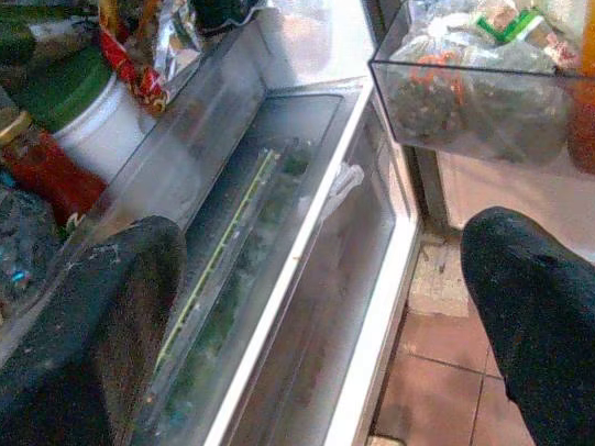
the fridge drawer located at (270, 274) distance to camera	0.416 m.
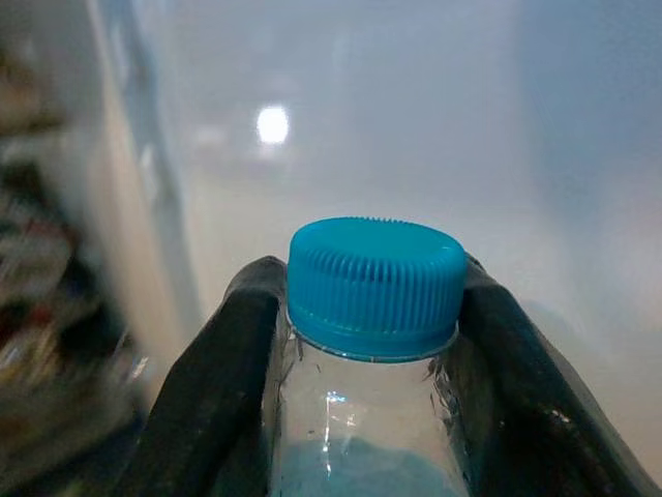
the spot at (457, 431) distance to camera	0.073 m.
